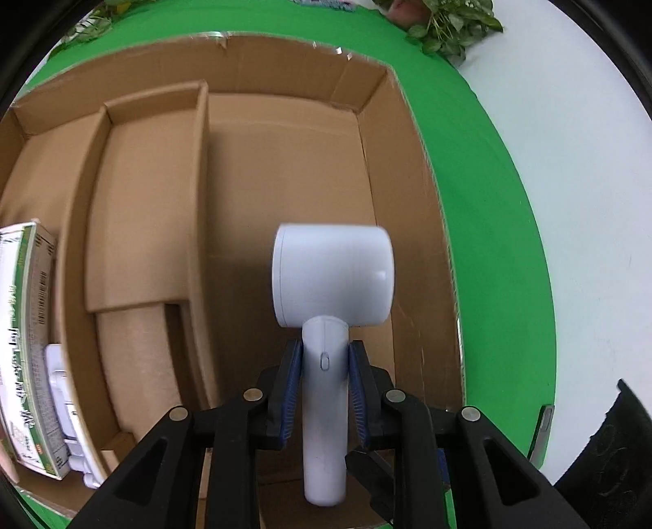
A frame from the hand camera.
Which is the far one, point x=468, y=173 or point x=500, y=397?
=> Farther: point x=468, y=173
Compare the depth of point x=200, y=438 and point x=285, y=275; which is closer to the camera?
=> Point x=200, y=438, it seems.
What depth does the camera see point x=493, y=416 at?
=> 9.5 inches, roughly.
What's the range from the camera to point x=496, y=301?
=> That's 10.8 inches.
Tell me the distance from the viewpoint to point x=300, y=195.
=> Somewhere near 7.7 inches.
